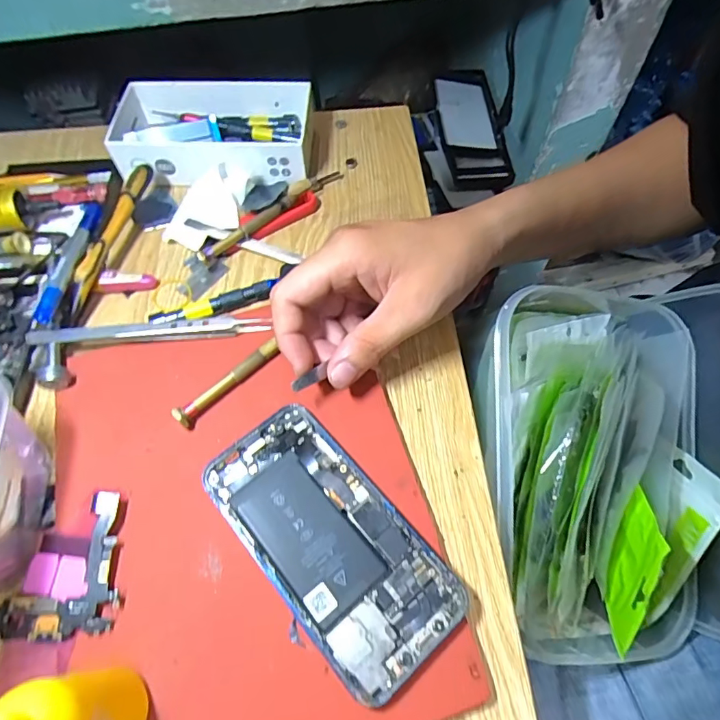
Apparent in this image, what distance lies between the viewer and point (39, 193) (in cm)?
39.3

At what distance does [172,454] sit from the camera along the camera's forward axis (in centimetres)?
28.2

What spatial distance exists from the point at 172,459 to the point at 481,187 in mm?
718

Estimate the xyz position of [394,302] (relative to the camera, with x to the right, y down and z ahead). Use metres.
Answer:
(0.019, -0.031, 0.262)

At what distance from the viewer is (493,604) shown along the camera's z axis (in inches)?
9.67

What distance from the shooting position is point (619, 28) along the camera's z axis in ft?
1.819

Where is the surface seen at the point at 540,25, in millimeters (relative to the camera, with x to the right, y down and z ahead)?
(236, -438, 629)

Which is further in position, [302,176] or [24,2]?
[24,2]

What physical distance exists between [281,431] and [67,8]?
52.6 cm

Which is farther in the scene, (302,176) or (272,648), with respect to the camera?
(302,176)

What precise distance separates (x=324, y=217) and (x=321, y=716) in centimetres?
32.0

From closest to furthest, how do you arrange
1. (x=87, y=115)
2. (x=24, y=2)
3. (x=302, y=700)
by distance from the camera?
(x=302, y=700) → (x=24, y=2) → (x=87, y=115)

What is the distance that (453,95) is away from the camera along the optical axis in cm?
84.9

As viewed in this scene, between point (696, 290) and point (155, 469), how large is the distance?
0.360 m

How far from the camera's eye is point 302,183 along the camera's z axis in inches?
15.21

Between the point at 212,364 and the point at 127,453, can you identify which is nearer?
the point at 127,453

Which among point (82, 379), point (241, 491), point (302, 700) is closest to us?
point (302, 700)

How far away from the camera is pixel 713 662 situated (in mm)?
299

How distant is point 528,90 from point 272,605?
29.58 inches

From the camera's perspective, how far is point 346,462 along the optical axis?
10.69 inches

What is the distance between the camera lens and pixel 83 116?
0.782m

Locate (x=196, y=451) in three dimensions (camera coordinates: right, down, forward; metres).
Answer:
(-0.096, 0.054, 0.283)

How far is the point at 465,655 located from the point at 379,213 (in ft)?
0.997
